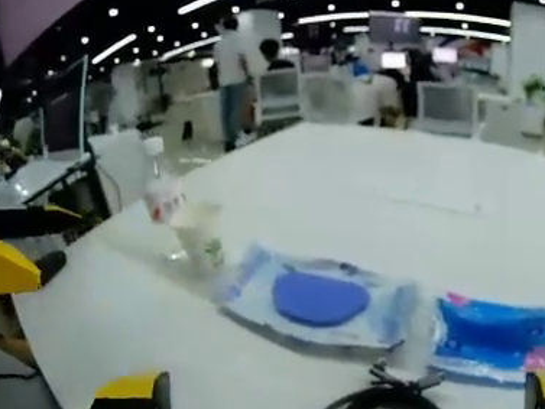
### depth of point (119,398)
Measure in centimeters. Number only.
7.5

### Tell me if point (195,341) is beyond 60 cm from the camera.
No

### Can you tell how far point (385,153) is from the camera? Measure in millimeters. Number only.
783

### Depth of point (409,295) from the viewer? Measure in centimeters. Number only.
28.3

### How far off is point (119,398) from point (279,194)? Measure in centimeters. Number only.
54.6

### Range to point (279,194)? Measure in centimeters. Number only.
61.1

